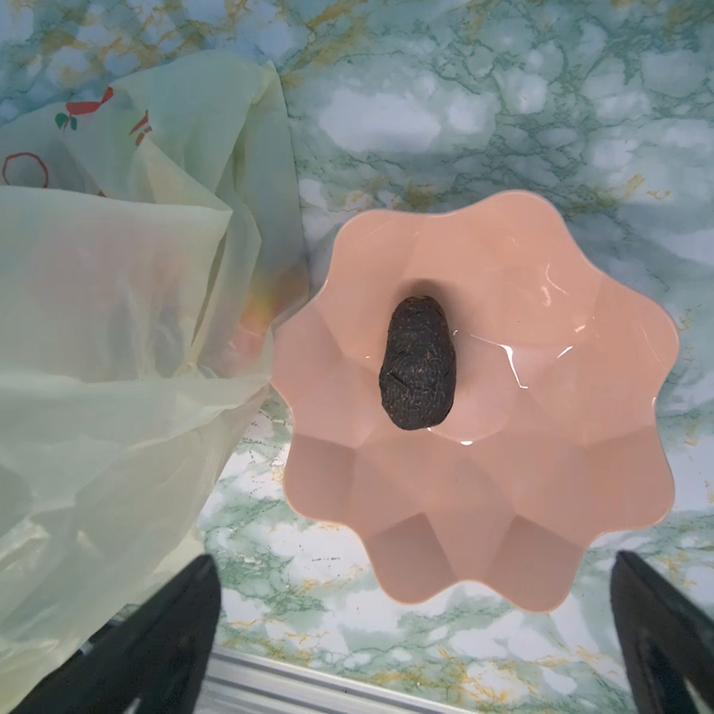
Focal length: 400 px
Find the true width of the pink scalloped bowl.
23.0 centimeters

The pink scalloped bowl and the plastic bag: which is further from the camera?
The pink scalloped bowl

